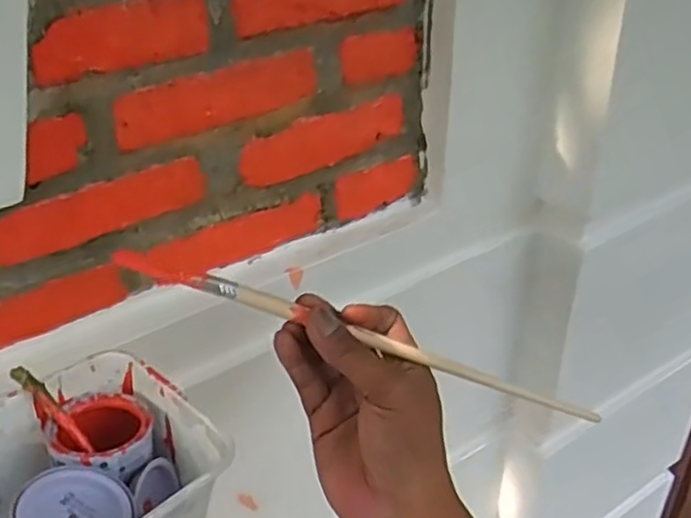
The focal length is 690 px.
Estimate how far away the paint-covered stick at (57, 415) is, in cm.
38.6
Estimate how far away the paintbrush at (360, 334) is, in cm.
42.6
